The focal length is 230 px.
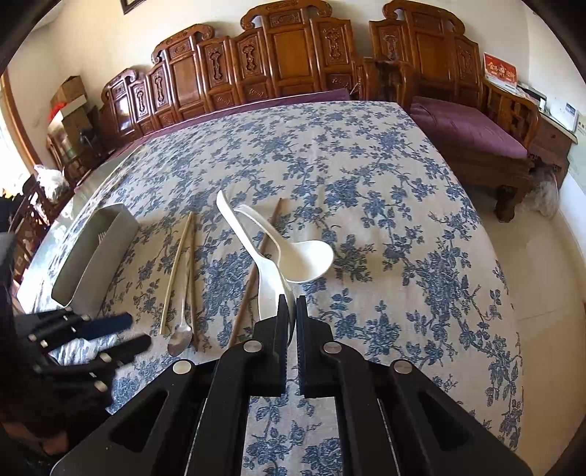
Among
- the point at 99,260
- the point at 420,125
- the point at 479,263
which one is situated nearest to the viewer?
the point at 479,263

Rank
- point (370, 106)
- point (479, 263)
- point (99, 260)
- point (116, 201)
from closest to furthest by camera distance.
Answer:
point (479, 263) → point (99, 260) → point (116, 201) → point (370, 106)

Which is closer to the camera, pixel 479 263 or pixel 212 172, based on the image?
pixel 479 263

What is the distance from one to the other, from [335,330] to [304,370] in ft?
0.41

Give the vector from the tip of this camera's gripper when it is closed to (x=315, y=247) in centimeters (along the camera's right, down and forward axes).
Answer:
(2.2, -3.6, 9.5)

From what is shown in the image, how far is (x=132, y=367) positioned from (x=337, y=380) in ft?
0.81

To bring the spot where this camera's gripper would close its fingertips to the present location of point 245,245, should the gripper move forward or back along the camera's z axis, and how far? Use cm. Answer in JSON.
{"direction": "forward", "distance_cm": 3.7}

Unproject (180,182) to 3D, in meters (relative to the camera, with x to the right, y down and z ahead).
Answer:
(-0.223, -0.130, 0.402)

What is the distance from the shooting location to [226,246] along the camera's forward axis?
10.61 inches

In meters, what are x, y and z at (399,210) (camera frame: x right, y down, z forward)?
(0.136, -0.046, 0.259)

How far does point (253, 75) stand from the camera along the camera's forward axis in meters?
1.02

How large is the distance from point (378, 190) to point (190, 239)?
0.27 meters

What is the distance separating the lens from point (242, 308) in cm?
21.3

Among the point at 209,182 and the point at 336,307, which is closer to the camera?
the point at 336,307

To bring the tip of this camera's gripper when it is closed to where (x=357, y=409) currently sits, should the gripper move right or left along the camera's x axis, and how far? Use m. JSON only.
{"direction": "right", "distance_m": 0.017}

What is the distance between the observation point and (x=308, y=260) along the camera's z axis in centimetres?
21.9

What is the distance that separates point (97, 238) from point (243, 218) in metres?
0.33

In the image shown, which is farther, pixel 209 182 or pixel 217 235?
pixel 209 182

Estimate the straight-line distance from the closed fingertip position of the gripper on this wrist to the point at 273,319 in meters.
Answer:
0.03

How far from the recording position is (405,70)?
0.49m

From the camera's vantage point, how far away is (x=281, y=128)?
47.4 cm

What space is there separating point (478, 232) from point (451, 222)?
0.04 m

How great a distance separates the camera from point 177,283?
0.812 feet

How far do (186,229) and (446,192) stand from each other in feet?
1.26

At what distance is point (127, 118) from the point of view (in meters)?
1.25

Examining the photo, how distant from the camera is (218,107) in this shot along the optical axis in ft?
3.84

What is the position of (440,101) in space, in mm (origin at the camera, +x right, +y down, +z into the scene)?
(771, -757, 793)
